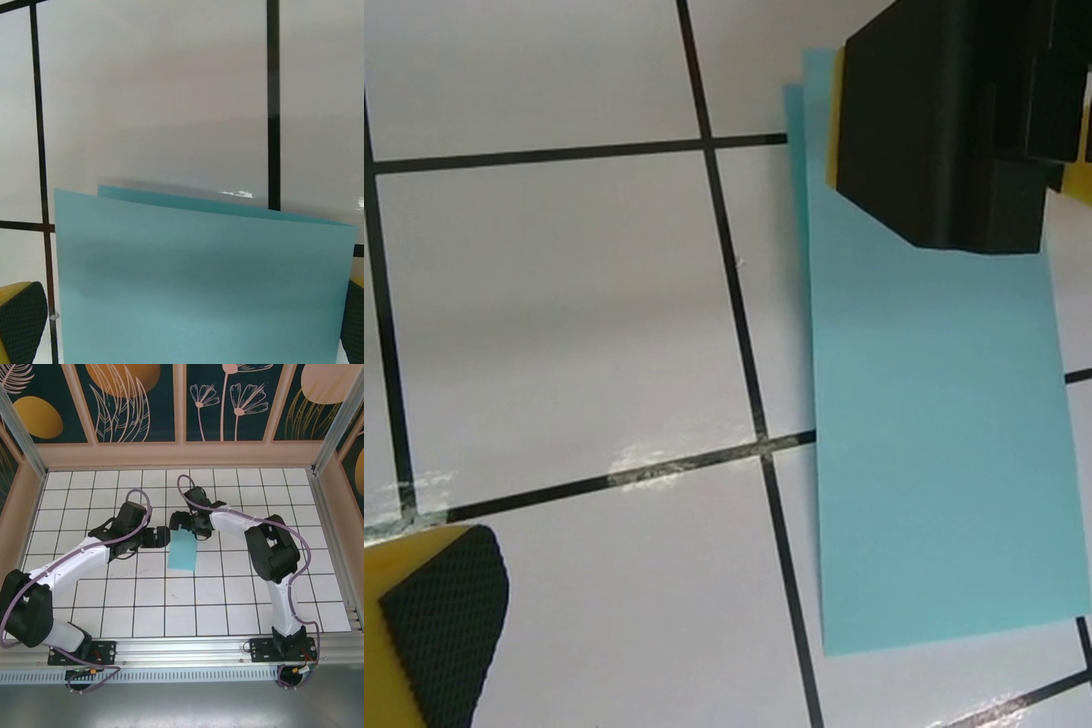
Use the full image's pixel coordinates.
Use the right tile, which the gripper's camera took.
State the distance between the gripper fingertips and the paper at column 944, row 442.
15.4 cm
